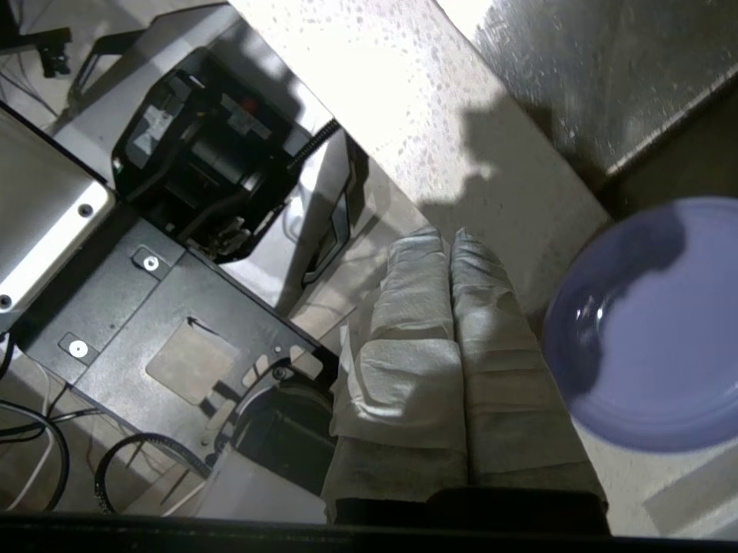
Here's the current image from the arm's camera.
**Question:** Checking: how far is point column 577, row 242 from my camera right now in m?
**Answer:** 0.349

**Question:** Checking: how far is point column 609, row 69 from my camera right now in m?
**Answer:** 0.501

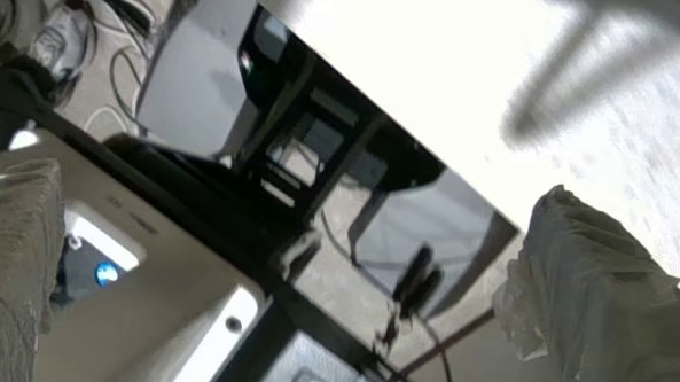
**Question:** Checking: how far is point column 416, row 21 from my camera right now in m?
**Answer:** 0.268

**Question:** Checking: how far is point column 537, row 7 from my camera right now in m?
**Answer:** 0.252

